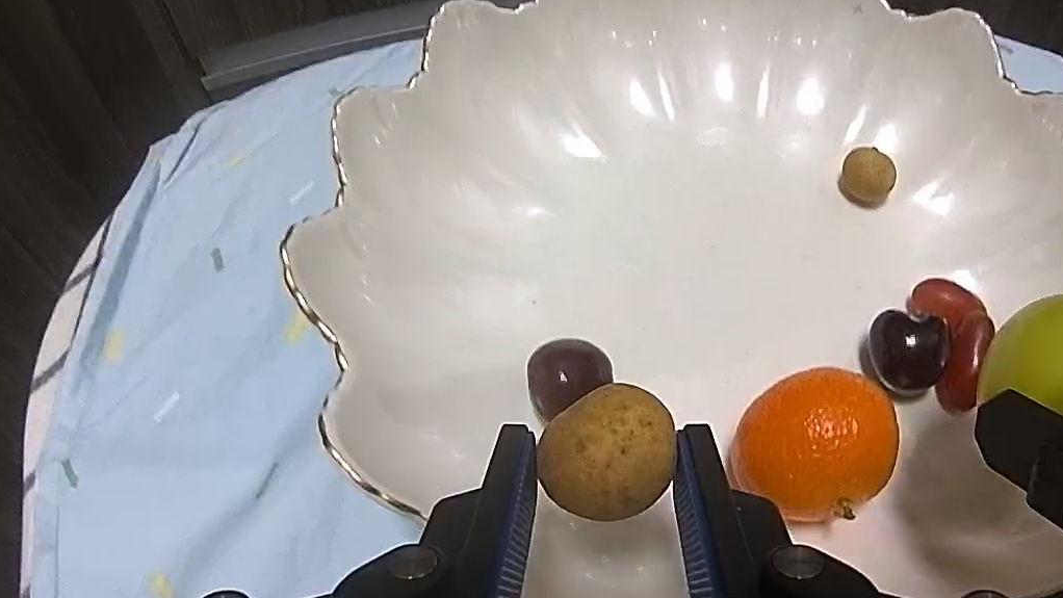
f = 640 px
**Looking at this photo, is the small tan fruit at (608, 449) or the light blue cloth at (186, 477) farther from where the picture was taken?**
The light blue cloth.

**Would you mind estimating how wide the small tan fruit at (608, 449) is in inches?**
roughly 1.0 in

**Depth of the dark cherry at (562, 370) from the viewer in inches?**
Depth: 7.3 in.

